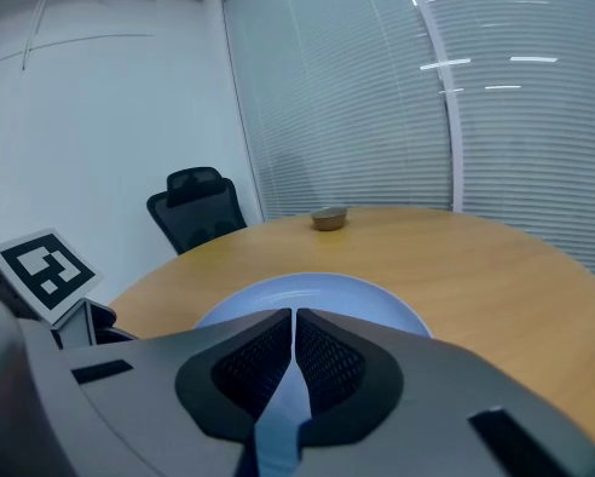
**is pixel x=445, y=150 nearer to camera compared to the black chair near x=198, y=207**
yes

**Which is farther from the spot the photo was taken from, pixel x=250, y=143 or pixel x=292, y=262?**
pixel x=250, y=143

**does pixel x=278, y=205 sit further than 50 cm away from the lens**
yes

